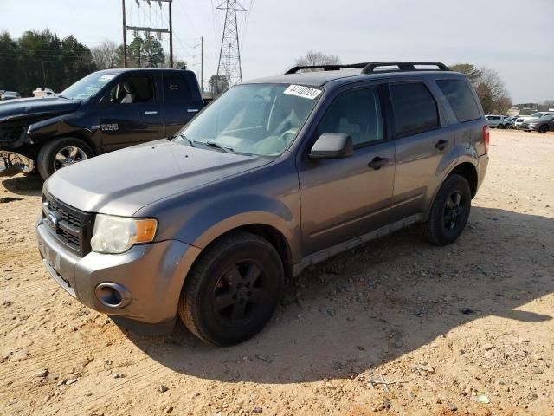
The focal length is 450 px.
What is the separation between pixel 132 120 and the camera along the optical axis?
293 inches

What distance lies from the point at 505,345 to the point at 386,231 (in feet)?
4.47

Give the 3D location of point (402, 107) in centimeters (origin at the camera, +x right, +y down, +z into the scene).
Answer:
(115, -93, 411)

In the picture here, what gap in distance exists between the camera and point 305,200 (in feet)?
10.6

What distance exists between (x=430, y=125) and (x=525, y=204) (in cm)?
337

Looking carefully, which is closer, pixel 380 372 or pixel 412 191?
pixel 380 372

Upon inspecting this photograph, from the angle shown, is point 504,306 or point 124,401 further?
point 504,306

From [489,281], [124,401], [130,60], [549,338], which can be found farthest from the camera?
[130,60]

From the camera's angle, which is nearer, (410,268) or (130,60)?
(410,268)

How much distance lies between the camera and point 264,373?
2.78 meters

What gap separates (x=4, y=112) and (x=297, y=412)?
21.8 feet

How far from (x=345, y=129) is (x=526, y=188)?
5.74m

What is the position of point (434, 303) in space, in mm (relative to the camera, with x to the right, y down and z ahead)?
(1294, 783, 3660)

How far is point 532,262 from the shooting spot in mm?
4547

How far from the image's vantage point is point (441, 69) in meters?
4.96

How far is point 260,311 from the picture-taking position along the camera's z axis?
3.11 meters

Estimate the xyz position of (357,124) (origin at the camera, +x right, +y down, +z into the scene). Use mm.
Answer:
(668, -696, 3727)

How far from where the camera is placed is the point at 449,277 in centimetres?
416

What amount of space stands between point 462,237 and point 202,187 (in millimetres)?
3590

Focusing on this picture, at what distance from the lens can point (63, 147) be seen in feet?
22.7

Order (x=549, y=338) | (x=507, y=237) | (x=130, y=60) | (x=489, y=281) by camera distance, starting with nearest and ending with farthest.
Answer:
(x=549, y=338), (x=489, y=281), (x=507, y=237), (x=130, y=60)

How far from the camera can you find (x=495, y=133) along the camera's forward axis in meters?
28.5

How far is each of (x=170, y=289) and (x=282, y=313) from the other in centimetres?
114
